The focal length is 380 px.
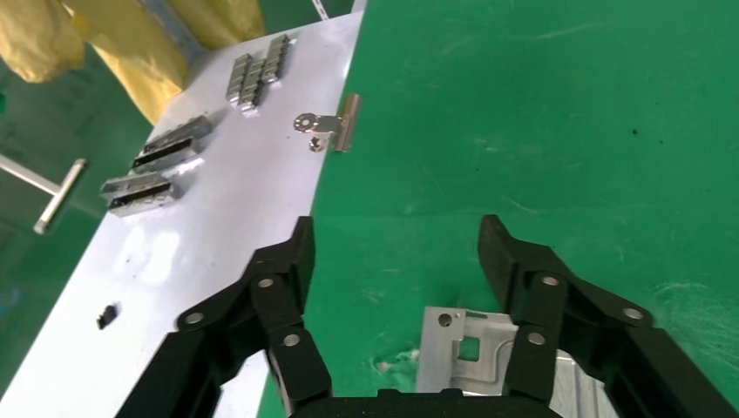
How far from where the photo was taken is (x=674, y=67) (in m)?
0.295

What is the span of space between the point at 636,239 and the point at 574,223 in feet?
0.120

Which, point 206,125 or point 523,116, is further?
point 206,125

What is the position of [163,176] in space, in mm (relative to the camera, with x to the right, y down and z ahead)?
(-361, -65, 657)

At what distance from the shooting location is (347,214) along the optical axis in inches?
12.80

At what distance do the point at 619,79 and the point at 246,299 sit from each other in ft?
1.098

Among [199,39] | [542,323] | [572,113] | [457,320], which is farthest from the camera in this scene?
[199,39]

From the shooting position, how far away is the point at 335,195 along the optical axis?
340mm

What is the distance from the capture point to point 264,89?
0.692 m

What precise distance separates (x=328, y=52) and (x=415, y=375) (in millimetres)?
602

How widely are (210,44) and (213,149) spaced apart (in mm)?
348

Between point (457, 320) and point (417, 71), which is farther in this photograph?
point (417, 71)

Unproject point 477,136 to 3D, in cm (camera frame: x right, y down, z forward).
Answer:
(9.2, -6.6, 32.3)

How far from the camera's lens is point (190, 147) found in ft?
2.120

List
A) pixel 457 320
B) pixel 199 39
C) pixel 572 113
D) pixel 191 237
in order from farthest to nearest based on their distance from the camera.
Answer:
pixel 199 39 → pixel 191 237 → pixel 572 113 → pixel 457 320

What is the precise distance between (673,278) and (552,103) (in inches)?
6.40

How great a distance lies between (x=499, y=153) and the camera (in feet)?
1.005

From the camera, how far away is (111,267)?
0.584 metres

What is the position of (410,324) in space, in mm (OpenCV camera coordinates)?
(27, 76, 258)

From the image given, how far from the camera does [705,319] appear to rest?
0.207 m

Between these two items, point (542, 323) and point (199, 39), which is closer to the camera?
point (542, 323)

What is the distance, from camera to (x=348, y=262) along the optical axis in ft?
0.985

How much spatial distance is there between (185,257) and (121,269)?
121 mm
